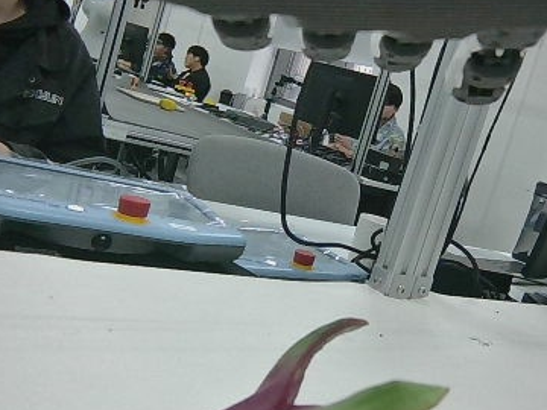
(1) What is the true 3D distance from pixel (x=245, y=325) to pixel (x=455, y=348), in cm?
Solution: 20.5 cm
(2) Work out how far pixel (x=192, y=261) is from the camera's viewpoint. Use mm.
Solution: 689 mm
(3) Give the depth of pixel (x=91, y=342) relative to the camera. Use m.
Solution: 0.424 m
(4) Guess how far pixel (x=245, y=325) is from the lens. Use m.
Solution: 0.521 m
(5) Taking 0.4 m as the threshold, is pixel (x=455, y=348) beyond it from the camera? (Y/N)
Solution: Y
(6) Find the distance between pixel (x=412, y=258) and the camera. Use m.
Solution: 0.717 m
